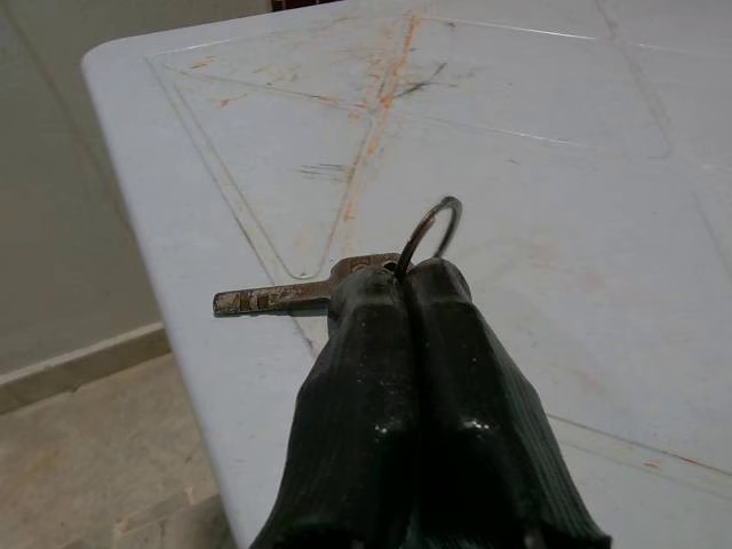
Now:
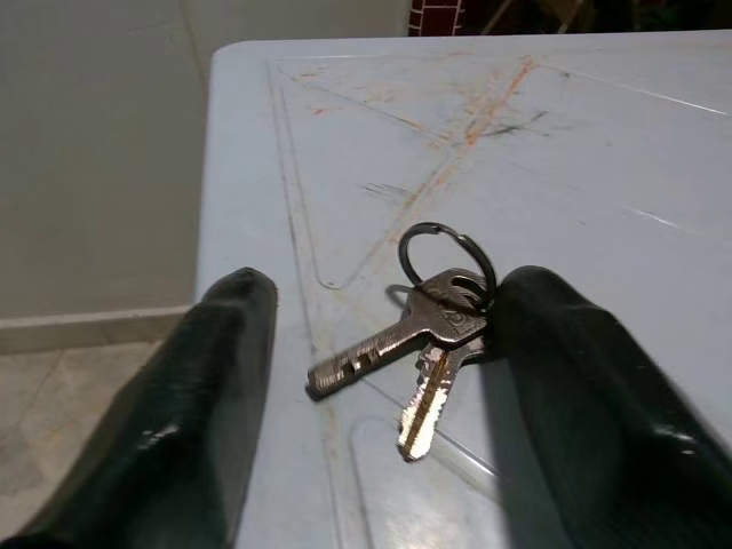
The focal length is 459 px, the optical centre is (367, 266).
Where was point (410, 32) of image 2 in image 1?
[273, 5]
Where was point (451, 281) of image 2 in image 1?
moved
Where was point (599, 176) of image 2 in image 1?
[512, 115]
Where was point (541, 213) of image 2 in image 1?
[474, 160]
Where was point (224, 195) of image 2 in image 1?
[156, 210]
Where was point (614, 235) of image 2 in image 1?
[542, 166]
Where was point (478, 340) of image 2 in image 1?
moved
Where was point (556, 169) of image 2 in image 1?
[473, 116]
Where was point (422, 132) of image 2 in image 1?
[337, 104]
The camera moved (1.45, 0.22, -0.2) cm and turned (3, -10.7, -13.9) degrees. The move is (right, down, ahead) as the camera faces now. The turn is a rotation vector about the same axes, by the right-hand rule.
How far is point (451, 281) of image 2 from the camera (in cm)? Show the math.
Same point in image 1: it moved, so can't triangulate
Estimated depth ~ 12.1 cm
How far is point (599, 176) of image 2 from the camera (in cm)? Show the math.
Same point in image 1: (512, 115)
Lens distortion: small
Corrected for the turn = (512, 115) rotated by (-3, 10.7, 13.9) degrees = (643, 182)
Parallax in x = 643 - 599 = 44 px
Pixels from centre = 643 - 367 = 276 px
Depth = (focal length * move right - pixels from centre * move ahead) / parallax = (459 * 1.45 - 276 * (-0.2)) / 44 = (665.55 - (-55.2)) / 44 = 720.75 / 44 = 16.4 cm
